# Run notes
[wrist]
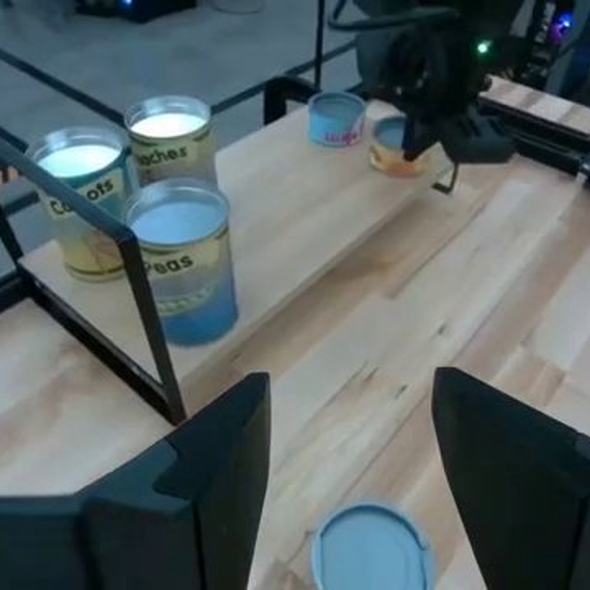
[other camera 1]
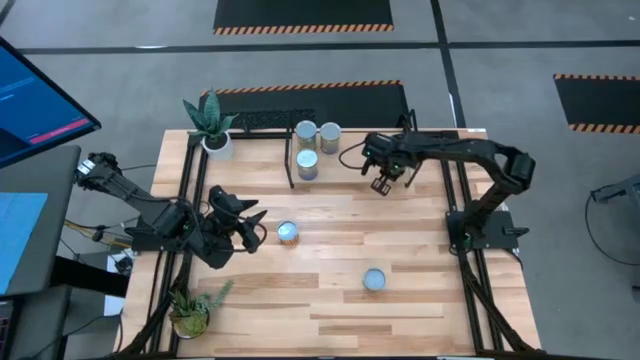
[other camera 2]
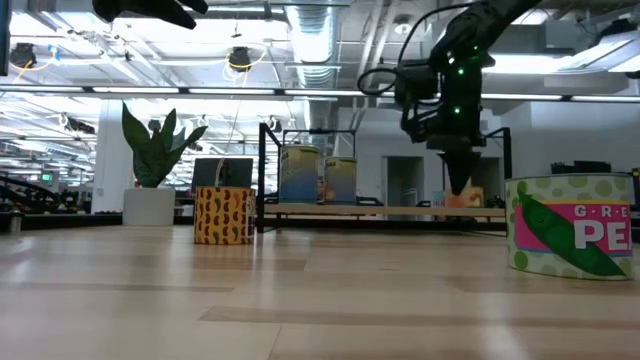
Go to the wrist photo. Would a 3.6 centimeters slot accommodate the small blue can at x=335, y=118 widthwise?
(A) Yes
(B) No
B
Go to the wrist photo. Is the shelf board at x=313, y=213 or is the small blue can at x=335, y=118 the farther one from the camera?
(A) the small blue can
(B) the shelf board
A
